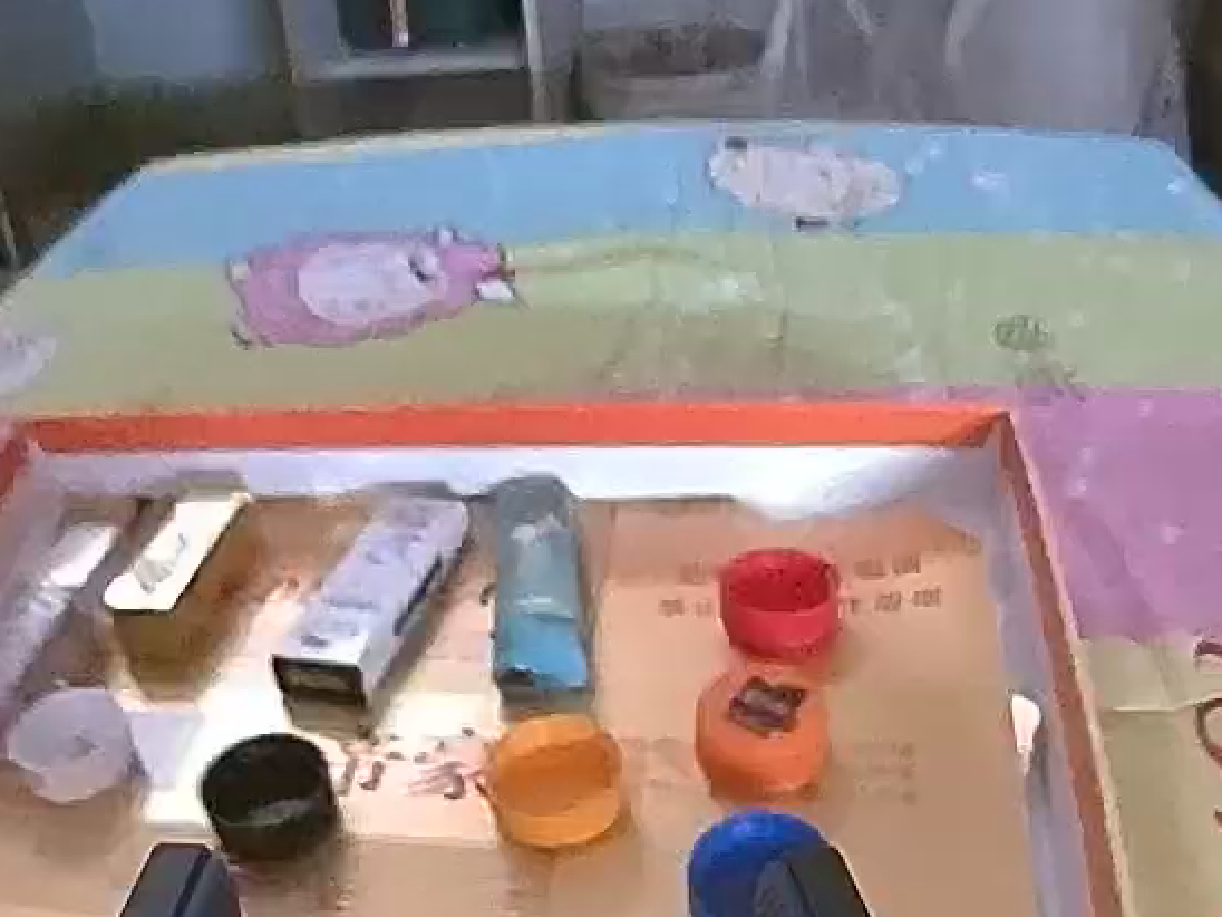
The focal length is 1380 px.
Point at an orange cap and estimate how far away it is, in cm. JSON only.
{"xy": [551, 782], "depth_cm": 29.3}
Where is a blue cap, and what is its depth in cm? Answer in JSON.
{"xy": [712, 871], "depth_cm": 26.5}
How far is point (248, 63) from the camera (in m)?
2.024
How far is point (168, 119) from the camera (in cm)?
202.4
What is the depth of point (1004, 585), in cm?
33.9
